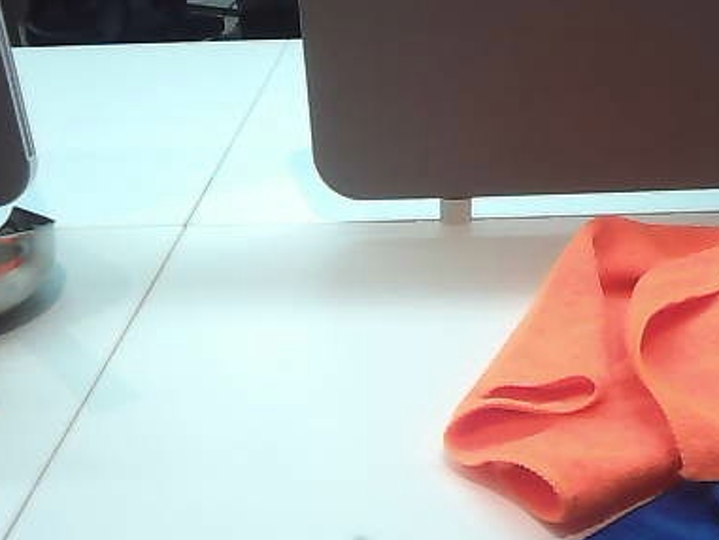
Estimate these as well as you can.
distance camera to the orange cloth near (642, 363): 0.375 meters
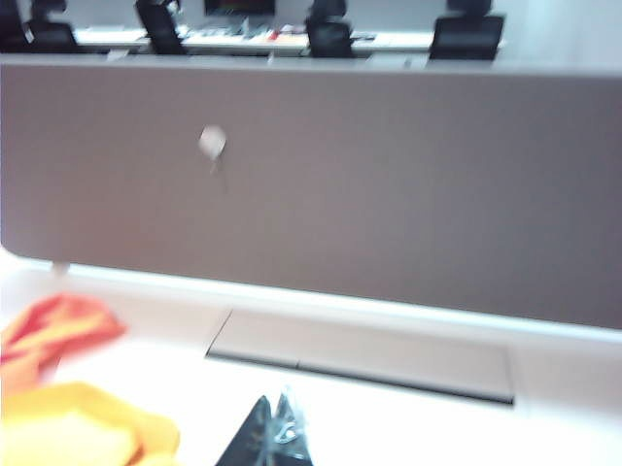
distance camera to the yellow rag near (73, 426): 0.417 meters
